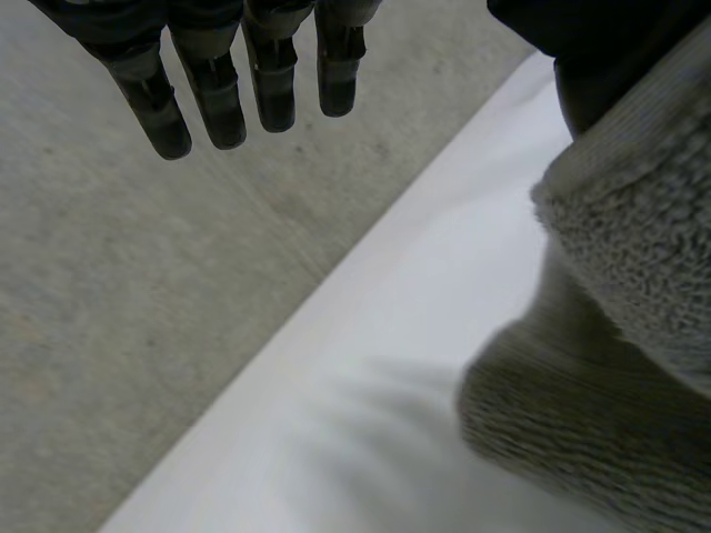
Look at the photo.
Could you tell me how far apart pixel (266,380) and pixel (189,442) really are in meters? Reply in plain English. Pixel (266,380) and pixel (189,442) sit about 0.112 meters from each other.
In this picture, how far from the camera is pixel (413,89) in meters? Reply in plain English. The depth of pixel (413,89) is 0.719 meters.
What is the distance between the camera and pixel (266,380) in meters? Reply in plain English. As far as I can tell, pixel (266,380) is 0.448 meters from the camera.
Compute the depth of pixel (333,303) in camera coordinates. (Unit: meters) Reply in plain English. Seen from the camera, pixel (333,303) lies at a depth of 0.488 meters.
